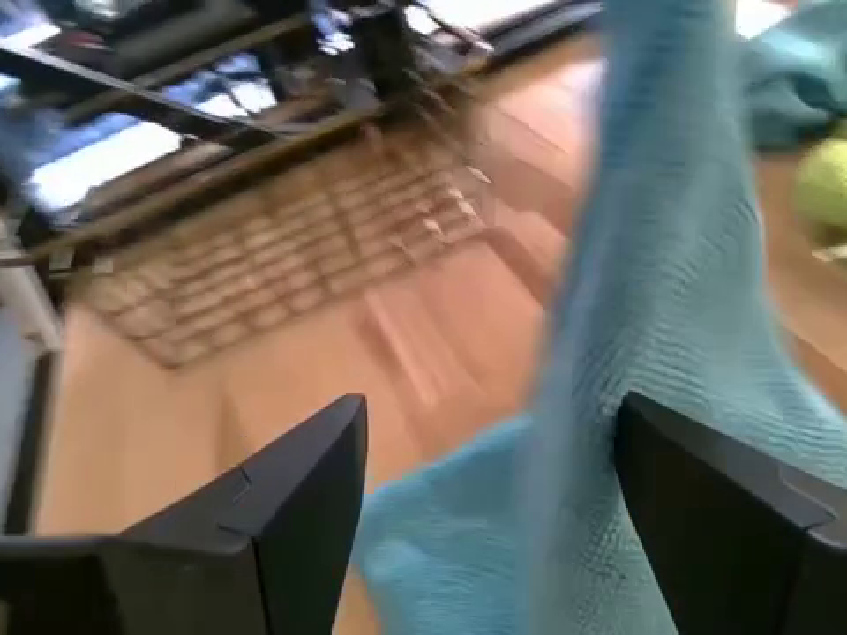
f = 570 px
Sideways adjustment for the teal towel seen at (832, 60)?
right 23.9 cm

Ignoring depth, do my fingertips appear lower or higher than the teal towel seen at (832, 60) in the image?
lower

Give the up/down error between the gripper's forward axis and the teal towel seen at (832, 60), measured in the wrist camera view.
up 8.4 cm

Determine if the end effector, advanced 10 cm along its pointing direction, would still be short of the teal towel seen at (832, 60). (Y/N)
Y

